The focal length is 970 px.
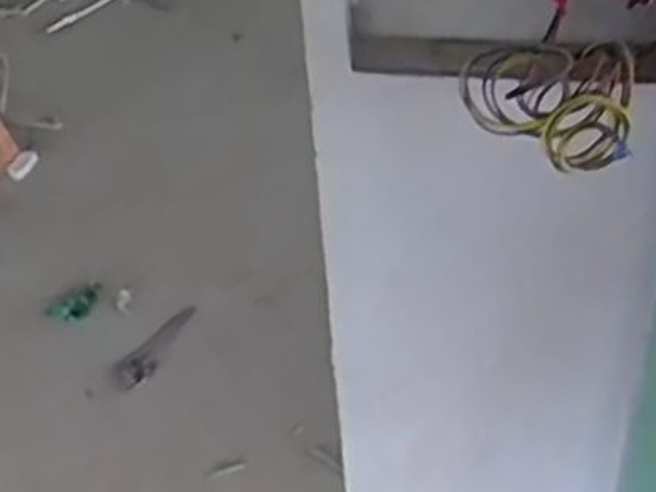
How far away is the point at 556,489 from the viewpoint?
5.594 feet

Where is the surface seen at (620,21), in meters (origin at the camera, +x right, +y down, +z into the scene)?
(0.347, -0.267, 1.137)

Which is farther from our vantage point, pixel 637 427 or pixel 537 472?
pixel 537 472

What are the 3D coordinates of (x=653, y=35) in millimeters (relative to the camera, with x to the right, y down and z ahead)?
(382, -247, 1122)

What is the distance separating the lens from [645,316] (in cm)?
135.9

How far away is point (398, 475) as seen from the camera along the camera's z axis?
69.15 inches

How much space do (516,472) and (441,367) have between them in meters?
0.29

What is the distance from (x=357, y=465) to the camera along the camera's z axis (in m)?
1.76

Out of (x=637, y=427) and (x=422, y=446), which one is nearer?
(x=637, y=427)

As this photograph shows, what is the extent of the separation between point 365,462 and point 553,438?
1.123 ft

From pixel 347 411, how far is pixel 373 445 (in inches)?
3.46

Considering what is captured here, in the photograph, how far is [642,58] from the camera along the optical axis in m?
1.17

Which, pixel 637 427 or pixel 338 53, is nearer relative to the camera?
pixel 338 53

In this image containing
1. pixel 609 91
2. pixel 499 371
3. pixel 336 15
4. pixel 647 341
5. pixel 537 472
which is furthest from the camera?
pixel 537 472

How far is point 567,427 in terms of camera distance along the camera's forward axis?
62.23 inches

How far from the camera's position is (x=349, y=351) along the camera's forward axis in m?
1.58

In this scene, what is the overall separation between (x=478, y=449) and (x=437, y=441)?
0.242 ft

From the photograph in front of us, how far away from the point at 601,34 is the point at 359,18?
0.999 feet

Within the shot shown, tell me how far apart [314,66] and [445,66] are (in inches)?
6.48

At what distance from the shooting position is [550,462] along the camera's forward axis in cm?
165.6

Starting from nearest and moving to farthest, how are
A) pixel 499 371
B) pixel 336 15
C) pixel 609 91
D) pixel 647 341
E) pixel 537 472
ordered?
pixel 609 91, pixel 336 15, pixel 647 341, pixel 499 371, pixel 537 472

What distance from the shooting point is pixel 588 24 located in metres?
1.17

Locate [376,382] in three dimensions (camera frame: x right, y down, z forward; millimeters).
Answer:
(81, 227, 1613)
